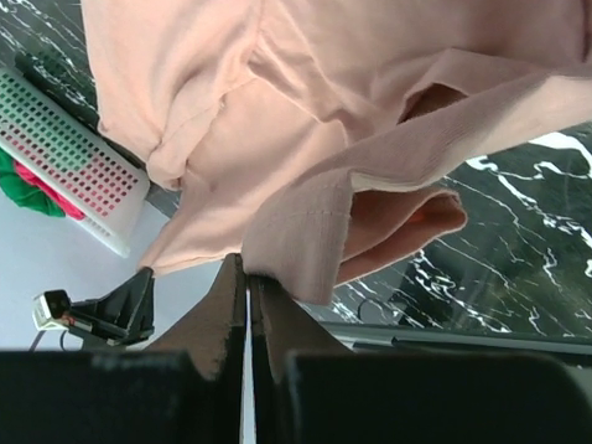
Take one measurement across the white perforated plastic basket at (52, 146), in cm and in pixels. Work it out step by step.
Actual size: about 9.6 cm
Edge pixels: (33, 171), (73, 120)
Size in pixels = sqrt((73 - 33)^2 + (171 - 120)^2) = 65 px
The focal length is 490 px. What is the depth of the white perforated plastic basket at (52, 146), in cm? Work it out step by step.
Distance = focal length * actual size / size in pixels = 490 * 9.6 / 65 = 72.4 cm
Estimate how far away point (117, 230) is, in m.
0.683
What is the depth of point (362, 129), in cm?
30.5
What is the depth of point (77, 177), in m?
0.684
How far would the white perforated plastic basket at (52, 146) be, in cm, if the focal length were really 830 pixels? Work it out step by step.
Distance = focal length * actual size / size in pixels = 830 * 9.6 / 65 = 122.6 cm
